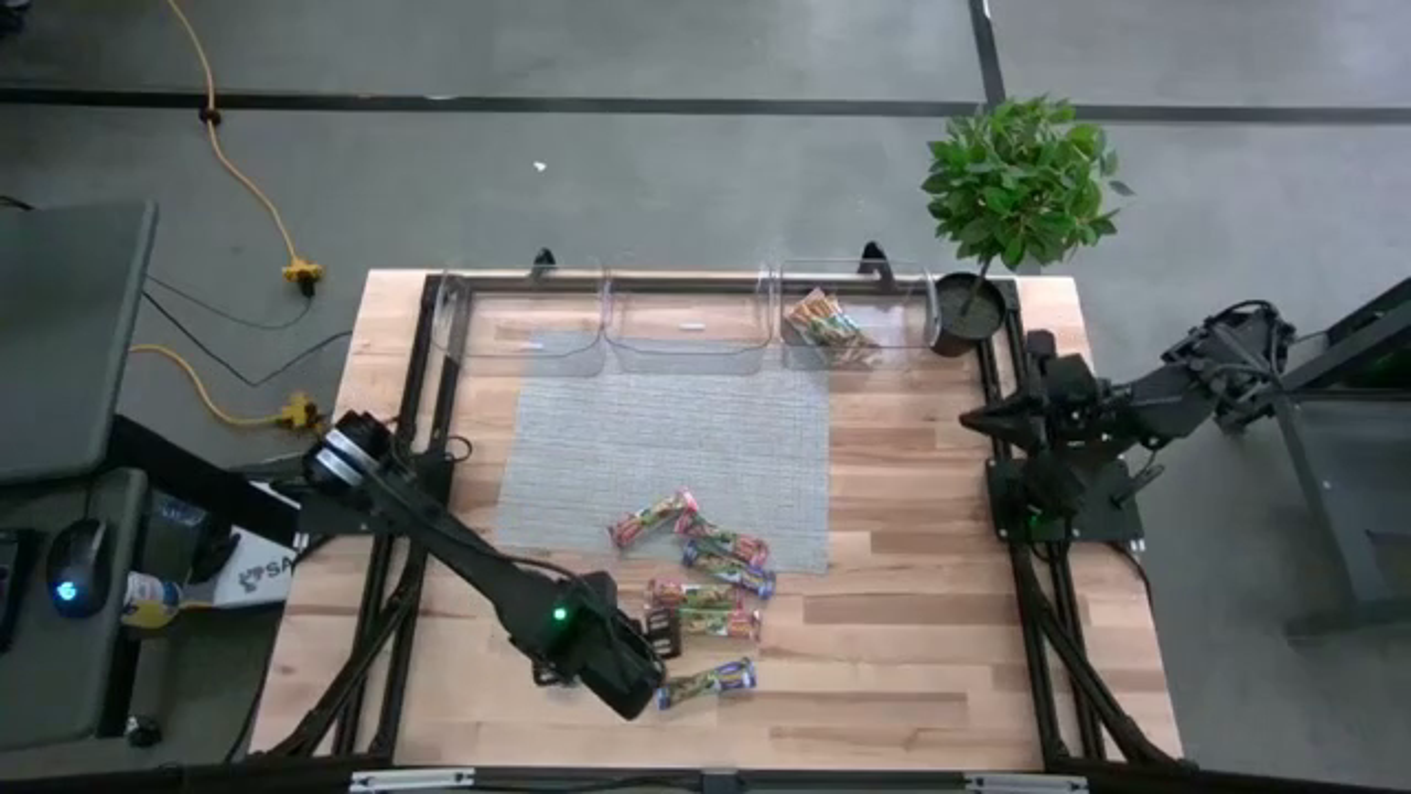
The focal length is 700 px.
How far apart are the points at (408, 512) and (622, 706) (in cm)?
27.2
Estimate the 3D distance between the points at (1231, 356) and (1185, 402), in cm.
10.6
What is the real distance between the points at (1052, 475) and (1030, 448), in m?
0.056
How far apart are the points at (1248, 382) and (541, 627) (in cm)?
68.8
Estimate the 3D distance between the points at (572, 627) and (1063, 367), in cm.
52.7
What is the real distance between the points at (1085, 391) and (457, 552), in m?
0.600
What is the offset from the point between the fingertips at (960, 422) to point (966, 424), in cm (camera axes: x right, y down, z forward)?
0.4, 0.2, -0.9
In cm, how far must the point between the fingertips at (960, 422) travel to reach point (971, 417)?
1.4
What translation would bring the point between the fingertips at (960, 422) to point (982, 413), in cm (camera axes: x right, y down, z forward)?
1.8, -1.0, -1.4
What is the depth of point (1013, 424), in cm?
71.9
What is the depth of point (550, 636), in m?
0.656
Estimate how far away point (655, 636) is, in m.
0.802
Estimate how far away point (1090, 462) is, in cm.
90.2
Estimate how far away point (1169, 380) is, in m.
0.599
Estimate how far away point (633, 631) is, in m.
0.826
